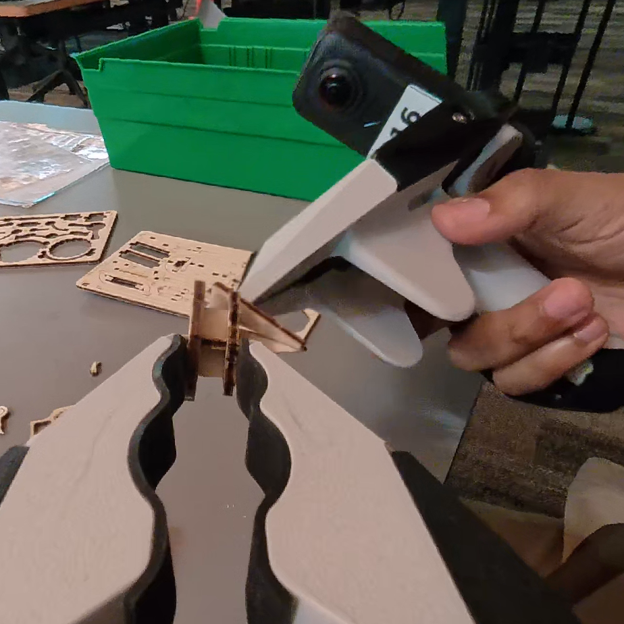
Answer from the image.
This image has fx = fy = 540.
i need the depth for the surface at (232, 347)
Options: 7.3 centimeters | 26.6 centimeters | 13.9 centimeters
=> 13.9 centimeters
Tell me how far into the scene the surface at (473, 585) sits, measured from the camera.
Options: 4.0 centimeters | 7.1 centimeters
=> 7.1 centimeters
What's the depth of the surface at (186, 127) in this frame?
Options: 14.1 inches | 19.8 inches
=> 19.8 inches
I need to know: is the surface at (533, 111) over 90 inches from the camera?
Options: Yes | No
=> Yes
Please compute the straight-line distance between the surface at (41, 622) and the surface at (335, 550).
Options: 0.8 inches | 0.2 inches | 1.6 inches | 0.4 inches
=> 1.6 inches
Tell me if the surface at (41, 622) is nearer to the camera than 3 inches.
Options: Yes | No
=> Yes
